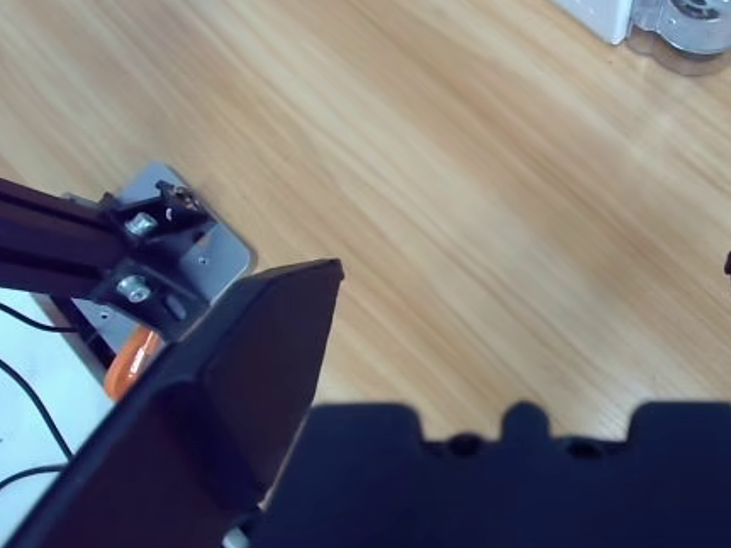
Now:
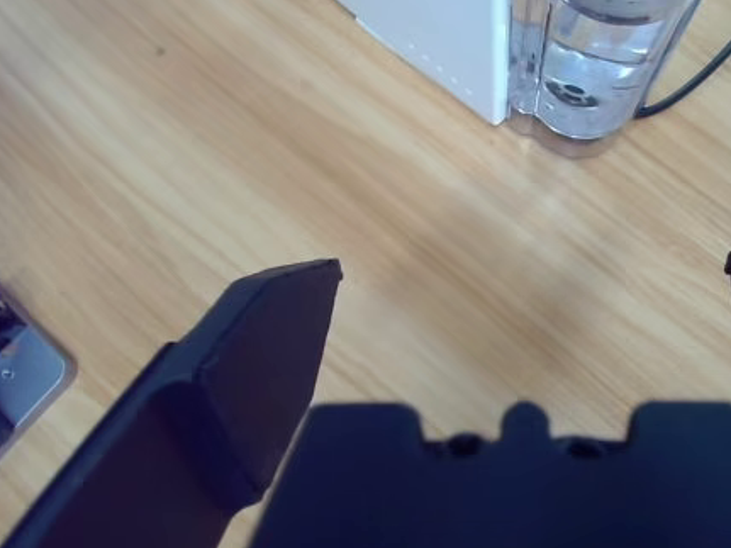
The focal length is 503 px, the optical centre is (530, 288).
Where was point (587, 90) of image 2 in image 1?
[710, 1]
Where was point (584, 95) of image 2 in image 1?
[706, 7]
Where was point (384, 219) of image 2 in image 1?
[508, 137]
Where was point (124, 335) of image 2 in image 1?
[294, 233]
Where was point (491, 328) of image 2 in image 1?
[603, 238]
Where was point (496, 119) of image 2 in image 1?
[615, 39]
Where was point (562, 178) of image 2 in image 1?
[678, 97]
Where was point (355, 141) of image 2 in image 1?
[483, 64]
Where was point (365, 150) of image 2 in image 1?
[492, 72]
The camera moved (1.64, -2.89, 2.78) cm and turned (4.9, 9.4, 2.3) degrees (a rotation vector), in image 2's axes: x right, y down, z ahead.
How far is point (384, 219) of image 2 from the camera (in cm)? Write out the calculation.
Match in image 1: (508, 137)
Lens distortion: small
With the camera's turn undone = (508, 137) rotated by (-4.9, -9.4, -2.3) degrees = (420, 183)
Disparity in x = 420 − 384 = 36 px
Pixels from centre = 420 − 530 = -110 px
Depth = (focal length × move right − pixels from centre × move ahead) / disparity = (503 × 1.64 − (-110) × 2.78) / 36 = (824.92 − (-305.8)) / 36 = 1130.72 / 36 = 31.4 cm
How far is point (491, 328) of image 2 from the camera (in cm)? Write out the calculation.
Match in image 1: (603, 238)
Lens distortion: small
With the camera's turn undone = (603, 238) rotated by (-4.9, -9.4, -2.3) degrees = (519, 280)
Disparity in y = 280 − 328 = -48 px
Pixels from centre = 280 − 288 = -8 px
Depth = (focal length × move down − pixels from centre × move ahead) / disparity = (503 × (-2.89) − (-8) × 2.78) / (-48) = (-1453.67 − (-22.24)) / (-48) = -1431.43 / (-48) = 29.8 cm
